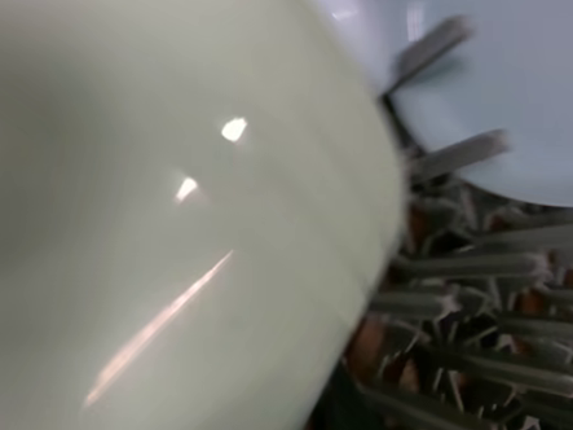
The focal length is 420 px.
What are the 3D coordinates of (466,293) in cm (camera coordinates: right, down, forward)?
(10.3, 4.5, 23.9)

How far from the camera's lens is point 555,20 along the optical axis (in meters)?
0.194

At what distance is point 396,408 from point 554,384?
0.068 metres

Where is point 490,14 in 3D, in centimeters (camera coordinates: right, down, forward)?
(10.4, -10.2, 21.0)

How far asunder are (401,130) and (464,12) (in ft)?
0.223

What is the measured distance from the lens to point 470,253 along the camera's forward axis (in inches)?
10.18

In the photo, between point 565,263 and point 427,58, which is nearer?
point 427,58

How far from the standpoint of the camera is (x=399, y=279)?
0.809 feet

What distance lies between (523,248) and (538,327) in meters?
0.049

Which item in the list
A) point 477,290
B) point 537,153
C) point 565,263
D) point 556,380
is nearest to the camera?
point 556,380

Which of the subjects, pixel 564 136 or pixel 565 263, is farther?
pixel 565 263

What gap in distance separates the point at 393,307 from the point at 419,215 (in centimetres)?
8.9

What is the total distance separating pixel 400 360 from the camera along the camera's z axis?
0.244 m

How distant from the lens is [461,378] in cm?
25.2

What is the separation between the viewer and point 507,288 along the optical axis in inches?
10.47

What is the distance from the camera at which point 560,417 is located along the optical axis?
24.6 centimetres

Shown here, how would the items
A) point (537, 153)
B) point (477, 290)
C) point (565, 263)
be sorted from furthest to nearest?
point (565, 263) > point (477, 290) > point (537, 153)

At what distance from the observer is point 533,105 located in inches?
8.02

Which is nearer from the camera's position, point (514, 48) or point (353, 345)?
point (514, 48)

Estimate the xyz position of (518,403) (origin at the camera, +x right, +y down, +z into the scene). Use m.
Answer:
(0.143, 0.116, 0.256)

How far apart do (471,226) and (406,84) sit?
98mm

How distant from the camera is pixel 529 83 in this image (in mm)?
204

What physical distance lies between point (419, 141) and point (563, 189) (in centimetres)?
7.2
